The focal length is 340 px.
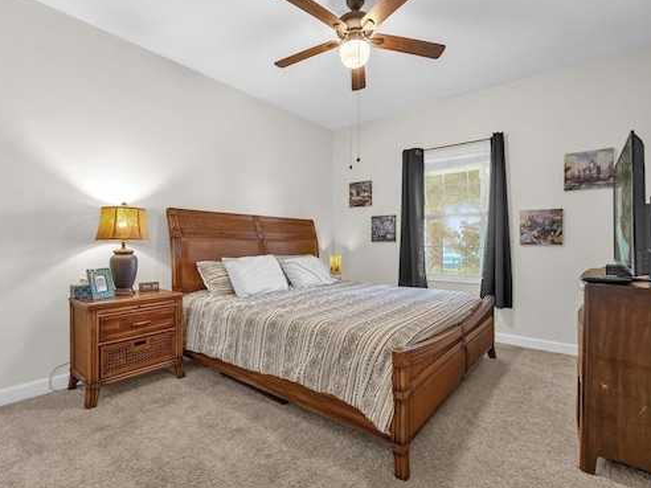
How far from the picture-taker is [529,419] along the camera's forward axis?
2.20 metres

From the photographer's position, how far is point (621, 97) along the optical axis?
3.38 metres

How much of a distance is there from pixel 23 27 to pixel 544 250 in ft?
16.4

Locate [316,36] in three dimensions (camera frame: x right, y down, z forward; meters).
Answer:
(-0.08, -1.78, 2.96)

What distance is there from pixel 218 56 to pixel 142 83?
2.50ft

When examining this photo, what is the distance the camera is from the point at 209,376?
2.83 metres

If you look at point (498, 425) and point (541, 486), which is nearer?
point (541, 486)

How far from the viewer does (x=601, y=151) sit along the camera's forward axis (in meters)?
3.45

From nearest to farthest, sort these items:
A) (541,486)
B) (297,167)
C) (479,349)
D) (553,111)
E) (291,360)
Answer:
(541,486)
(291,360)
(479,349)
(553,111)
(297,167)

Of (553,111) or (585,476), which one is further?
(553,111)

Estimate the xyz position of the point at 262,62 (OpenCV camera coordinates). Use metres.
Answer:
(-0.64, -1.80, 3.40)

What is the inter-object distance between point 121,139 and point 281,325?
2.25 metres

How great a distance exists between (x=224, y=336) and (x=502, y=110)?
3818 mm

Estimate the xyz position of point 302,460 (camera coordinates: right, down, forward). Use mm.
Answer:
(-126, 1147, 1741)

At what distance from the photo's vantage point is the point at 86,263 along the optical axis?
2701 mm

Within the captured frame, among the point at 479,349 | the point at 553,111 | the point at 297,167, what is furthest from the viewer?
the point at 297,167

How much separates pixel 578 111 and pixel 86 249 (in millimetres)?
4793

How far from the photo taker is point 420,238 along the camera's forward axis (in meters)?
4.41

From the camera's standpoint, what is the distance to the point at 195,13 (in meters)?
2.65

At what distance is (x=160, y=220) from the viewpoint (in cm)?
324

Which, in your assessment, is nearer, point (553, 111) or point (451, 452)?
point (451, 452)

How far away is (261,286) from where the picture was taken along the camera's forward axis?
3.05m

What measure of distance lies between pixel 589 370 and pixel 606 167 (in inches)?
103
